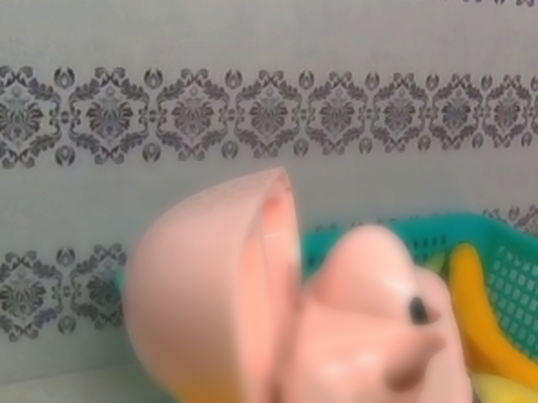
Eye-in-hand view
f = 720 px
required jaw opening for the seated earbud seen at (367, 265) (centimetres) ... 1.2
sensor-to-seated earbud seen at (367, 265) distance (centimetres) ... 9.5
